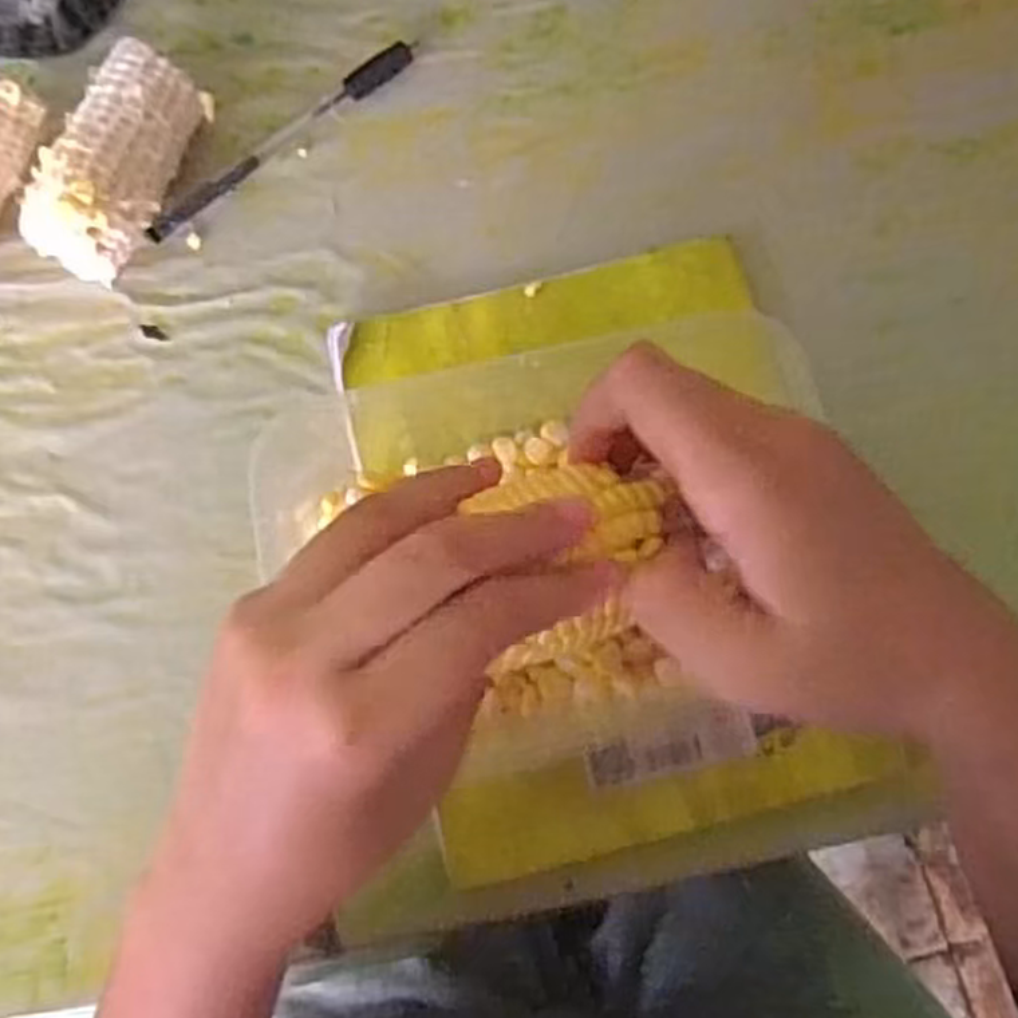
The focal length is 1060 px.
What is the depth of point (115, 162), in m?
0.389
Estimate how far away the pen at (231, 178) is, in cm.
42.6
